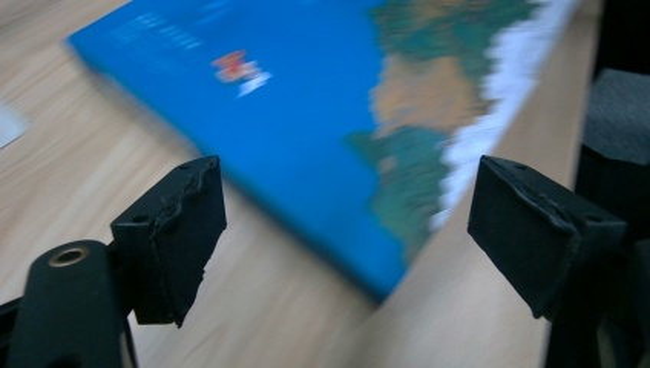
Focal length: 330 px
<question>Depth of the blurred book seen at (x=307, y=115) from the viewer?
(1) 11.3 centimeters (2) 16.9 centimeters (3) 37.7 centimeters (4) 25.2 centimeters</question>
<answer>2</answer>
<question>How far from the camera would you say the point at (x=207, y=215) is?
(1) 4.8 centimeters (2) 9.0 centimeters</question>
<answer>2</answer>
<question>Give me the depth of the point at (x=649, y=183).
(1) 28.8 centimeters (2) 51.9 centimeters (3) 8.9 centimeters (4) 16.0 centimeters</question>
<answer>1</answer>
